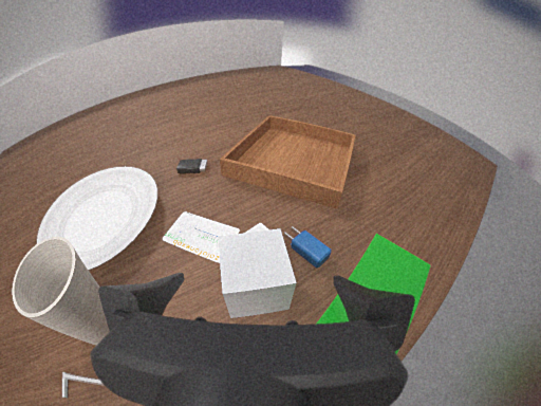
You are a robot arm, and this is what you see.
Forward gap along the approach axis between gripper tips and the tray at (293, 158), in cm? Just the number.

29

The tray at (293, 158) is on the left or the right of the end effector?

right

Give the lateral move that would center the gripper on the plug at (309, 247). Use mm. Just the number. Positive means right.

49

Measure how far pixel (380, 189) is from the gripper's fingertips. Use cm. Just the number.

30

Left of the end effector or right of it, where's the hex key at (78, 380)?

left

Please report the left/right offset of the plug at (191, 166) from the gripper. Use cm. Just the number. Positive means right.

-12

